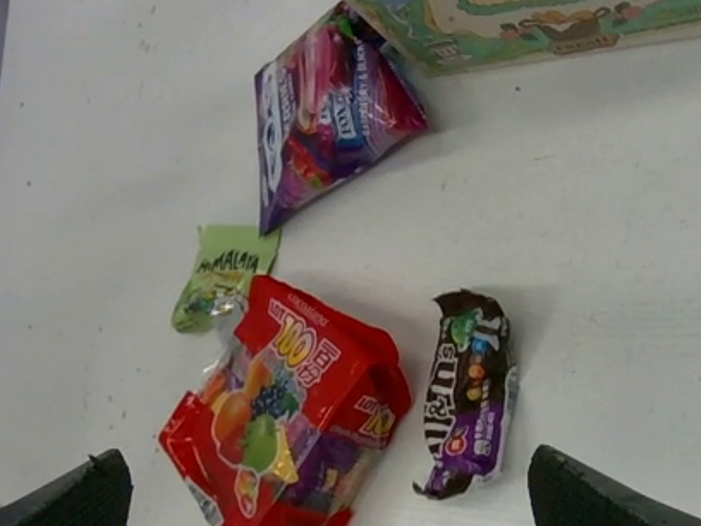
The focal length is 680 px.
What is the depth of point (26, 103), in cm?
78.1
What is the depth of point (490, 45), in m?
0.378
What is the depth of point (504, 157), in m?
0.396
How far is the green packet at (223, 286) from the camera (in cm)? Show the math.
Real size ≈ 8.3 cm
Endpoints: (210, 327), (243, 225)
Size in pixels = √((243 − 210)² + (327 − 225)²) = 107 px
Depth = focal length × real size ÷ size in pixels = 680 × 8.3 ÷ 107 = 52.7 cm
